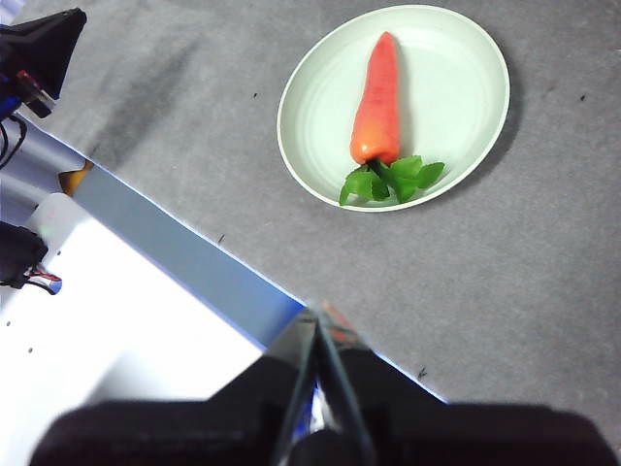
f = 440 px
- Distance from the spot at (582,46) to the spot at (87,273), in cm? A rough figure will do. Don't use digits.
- fifty-one centimetres
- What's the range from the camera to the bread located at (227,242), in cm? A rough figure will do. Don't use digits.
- no bread visible
